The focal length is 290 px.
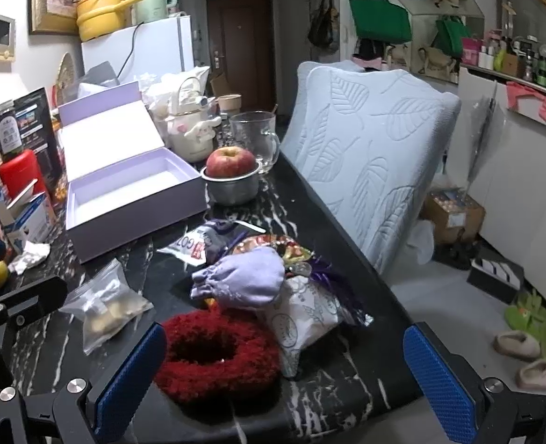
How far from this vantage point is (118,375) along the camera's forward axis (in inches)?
2.79

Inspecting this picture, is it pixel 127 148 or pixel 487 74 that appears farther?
pixel 487 74

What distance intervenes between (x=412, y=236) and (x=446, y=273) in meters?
0.28

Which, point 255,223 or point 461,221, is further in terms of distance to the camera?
point 461,221

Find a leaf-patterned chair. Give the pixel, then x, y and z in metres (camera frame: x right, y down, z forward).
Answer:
(366, 162), at (0.175, -0.114, 0.516)

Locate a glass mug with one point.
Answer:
(256, 141)

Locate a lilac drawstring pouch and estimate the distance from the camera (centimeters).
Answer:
(244, 276), 21.3 centimeters

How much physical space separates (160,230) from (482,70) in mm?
1741

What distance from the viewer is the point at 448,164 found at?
157.7 cm

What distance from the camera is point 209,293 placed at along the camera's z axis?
0.23 meters

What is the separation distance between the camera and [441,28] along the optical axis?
1.68m

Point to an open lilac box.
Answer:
[127,194]

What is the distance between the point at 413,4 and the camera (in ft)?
5.35

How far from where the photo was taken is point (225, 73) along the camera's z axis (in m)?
3.64

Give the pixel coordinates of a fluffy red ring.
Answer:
(216, 351)

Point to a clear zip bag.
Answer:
(109,307)

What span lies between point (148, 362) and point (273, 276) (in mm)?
136

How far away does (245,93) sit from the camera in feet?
12.62

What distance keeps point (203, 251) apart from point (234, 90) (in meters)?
4.02

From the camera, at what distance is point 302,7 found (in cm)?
271.5

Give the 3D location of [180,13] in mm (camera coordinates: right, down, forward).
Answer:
(-438, -968, 1030)

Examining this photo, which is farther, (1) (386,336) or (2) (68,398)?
(1) (386,336)

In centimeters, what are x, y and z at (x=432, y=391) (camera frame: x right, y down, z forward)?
(5.4, 5.7, 7.4)
